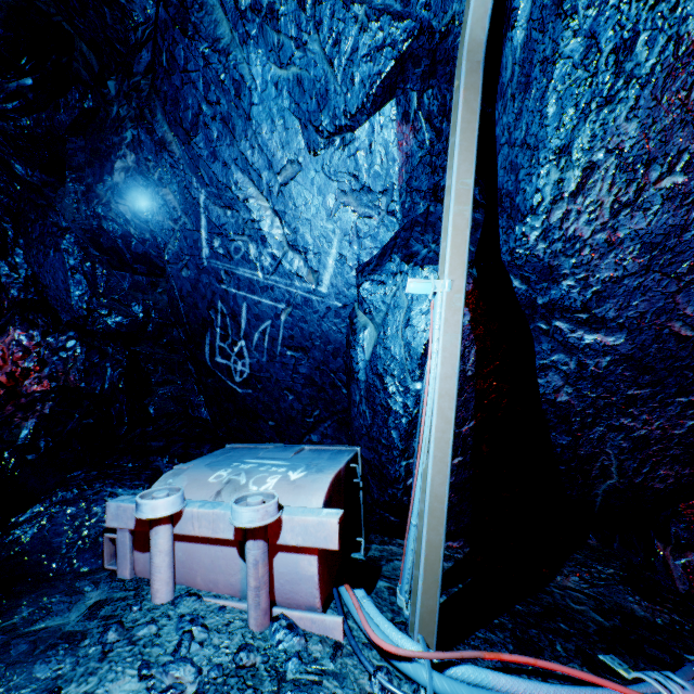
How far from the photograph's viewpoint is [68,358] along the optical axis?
4.96m

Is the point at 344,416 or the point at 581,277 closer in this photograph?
the point at 581,277

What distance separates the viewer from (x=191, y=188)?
3.00 metres

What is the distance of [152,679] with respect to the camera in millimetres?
1485

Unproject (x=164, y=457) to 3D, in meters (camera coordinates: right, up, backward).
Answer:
(-2.00, -1.20, -3.79)

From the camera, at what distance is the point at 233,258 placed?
320 cm

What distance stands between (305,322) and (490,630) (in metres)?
2.58

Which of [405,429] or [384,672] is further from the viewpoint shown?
[405,429]

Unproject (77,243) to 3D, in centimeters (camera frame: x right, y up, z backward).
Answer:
(-376, 144, -484)

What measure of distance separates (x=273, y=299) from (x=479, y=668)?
9.39 ft

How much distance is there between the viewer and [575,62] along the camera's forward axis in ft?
4.56

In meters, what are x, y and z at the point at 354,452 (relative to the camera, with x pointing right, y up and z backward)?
(0.06, -0.89, -2.92)

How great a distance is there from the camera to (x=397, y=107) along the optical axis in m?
2.31

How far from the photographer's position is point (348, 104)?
230 centimetres

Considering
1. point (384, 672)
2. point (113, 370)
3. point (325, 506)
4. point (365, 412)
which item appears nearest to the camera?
point (384, 672)

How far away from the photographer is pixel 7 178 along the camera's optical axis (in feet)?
16.8

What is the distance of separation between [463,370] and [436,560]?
4.17 feet

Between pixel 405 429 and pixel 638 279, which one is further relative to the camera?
pixel 405 429

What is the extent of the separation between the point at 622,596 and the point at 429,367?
7.74ft

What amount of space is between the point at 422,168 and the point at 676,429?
94.0 inches

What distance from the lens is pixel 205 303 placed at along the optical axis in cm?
351

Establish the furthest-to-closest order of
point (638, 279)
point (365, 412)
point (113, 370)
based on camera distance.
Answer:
point (113, 370) > point (365, 412) > point (638, 279)

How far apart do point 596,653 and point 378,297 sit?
2.52m
